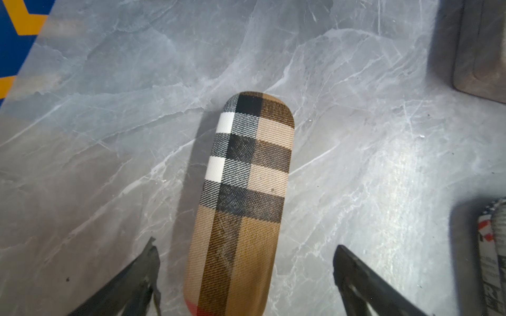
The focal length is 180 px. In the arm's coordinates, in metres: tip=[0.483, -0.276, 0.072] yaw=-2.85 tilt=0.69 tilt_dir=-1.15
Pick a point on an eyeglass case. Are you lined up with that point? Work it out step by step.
Eyeglass case: pixel (243, 202)
Where the gripper would land if lowered vertically: (251, 245)
Gap right in the image ~ -0.005 m
Gap up in the image ~ 0.025 m
Image right, in the arm's axes = (cos(yaw), sin(yaw)) = (cos(-2.85), sin(-2.85)) = (-0.958, -0.287)
Image up, in the arm's axes = (-sin(yaw), cos(yaw)) = (0.287, -0.958)
Move = gap right * image right + gap up * image up = -0.005 * (-0.958, -0.287) + 0.025 * (0.287, -0.958) = (0.012, -0.023) m
New position = tip + move = (0.483, -0.276) + (0.012, -0.023) = (0.495, -0.299) m
Distance to move = sqrt(0.012**2 + (-0.023)**2) = 0.026 m
Lined up (within 0.02 m)? 0.026 >= 0.02, so no
